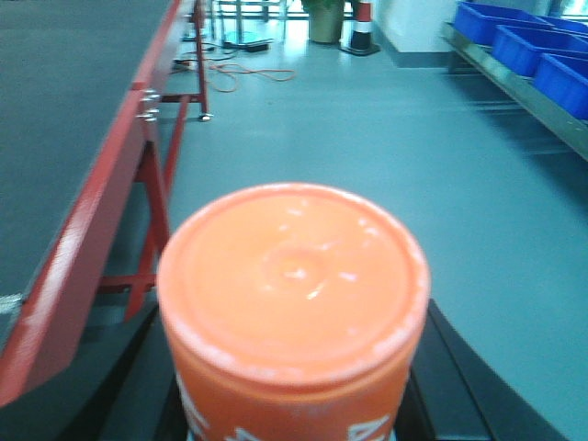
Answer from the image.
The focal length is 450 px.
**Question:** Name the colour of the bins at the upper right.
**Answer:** Blue

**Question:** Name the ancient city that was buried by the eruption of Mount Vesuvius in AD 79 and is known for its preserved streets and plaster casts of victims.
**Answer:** Pompeii

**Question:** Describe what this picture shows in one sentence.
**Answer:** A rounded orange object with white markings is held close to the camera in an indoor space with a smooth floor, a red-framed structure on the left and blue bins on the right.

**Question:** How do point (x=152, y=181) and point (x=288, y=300) compare, which is closer to the camera?
**Answer:** Point (x=288, y=300)

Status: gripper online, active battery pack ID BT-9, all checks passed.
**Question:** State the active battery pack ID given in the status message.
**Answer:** The active battery pack ID is BT-9.

**Question:** I'm checking: the orange cylinder located at (x=294, y=277) further than 4 centimetres from the camera? (Y/N)
**Answer:** Y

